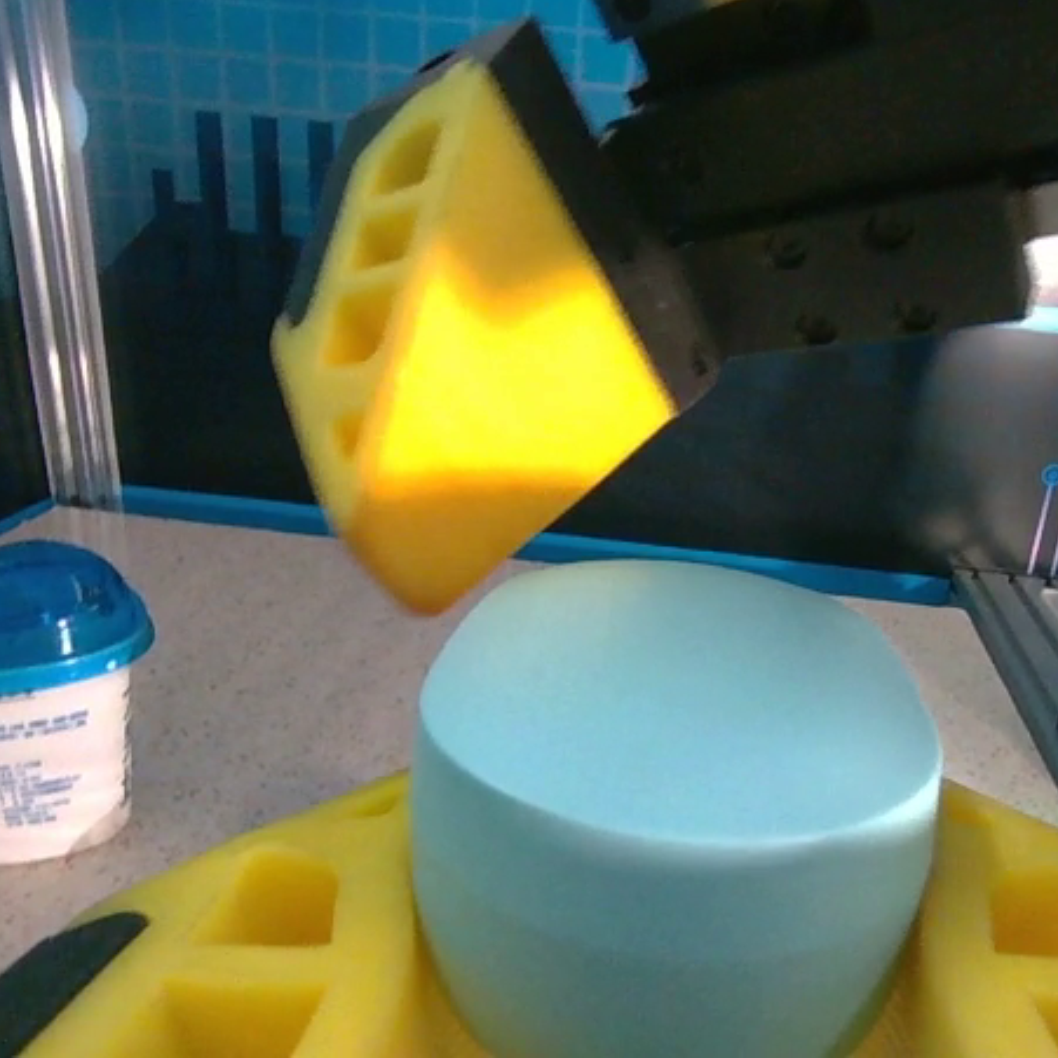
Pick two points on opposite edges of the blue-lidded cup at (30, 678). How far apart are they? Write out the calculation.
Real size ≈ 13.2 cm
Edges: (30, 540), (30, 862)
Size in the image = 862 − 540 = 322 px
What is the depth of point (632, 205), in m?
0.14
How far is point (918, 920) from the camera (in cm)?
6.4
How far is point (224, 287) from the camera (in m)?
0.72
